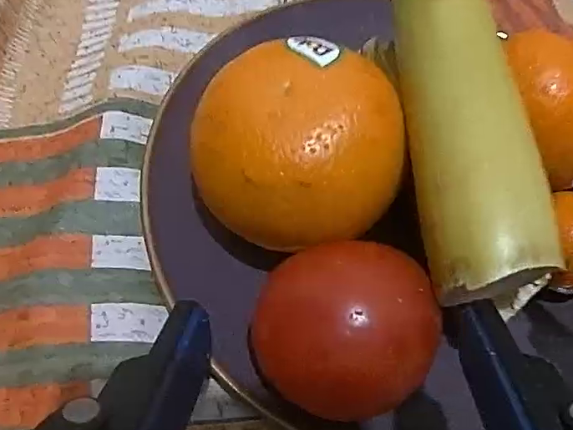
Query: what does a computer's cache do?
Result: It keeps frequently used data close by so it can be read faster.
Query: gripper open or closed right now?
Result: open
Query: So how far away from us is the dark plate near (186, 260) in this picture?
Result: Approximately 0.15 m
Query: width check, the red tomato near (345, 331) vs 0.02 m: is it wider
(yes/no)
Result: Yes
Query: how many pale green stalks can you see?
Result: just one
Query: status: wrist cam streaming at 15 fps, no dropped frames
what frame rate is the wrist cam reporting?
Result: 15 fps
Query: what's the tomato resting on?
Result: It's on the dark plate.
